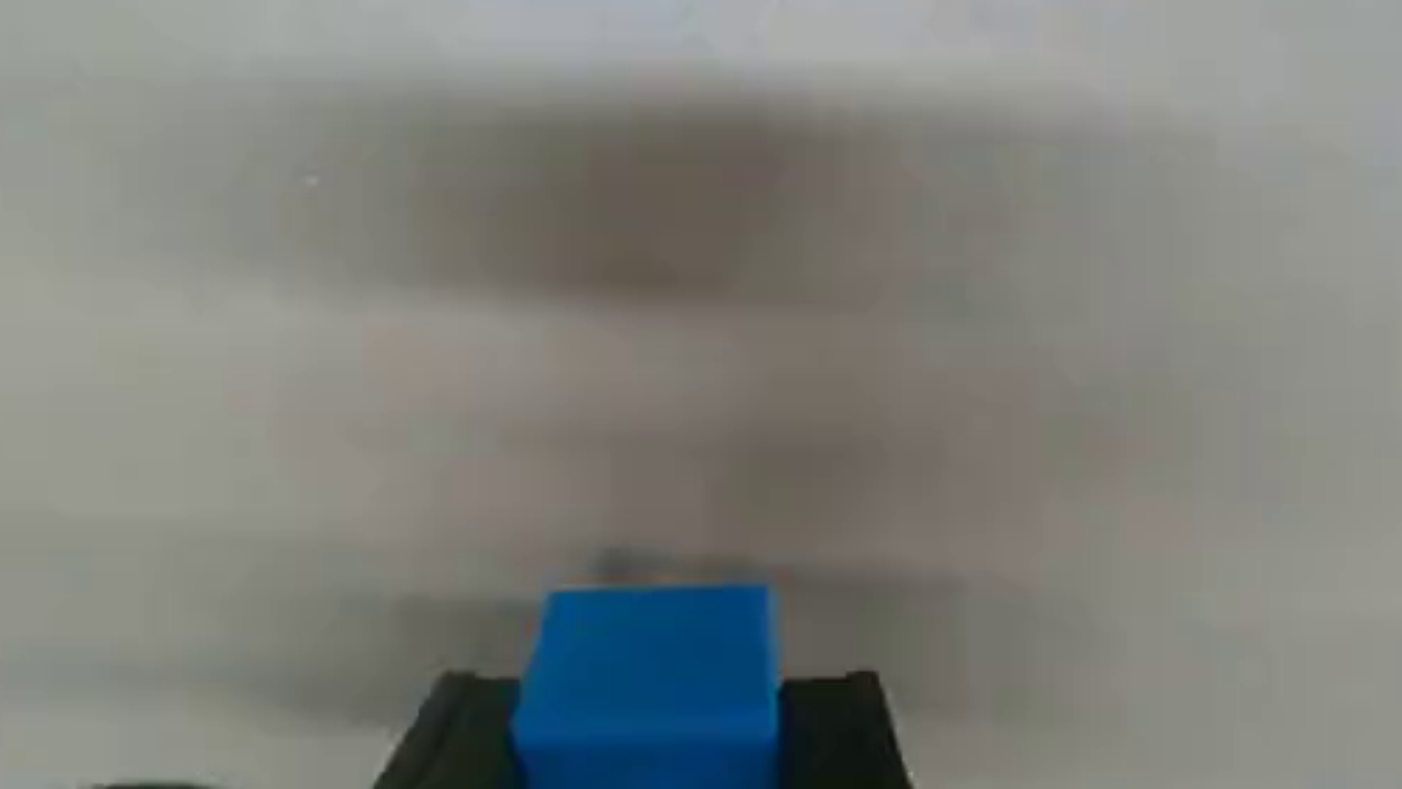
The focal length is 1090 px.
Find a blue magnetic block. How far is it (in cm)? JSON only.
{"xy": [647, 756], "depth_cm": 12.3}
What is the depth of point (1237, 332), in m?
0.178
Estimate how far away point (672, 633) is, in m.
0.144
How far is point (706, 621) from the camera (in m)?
0.146
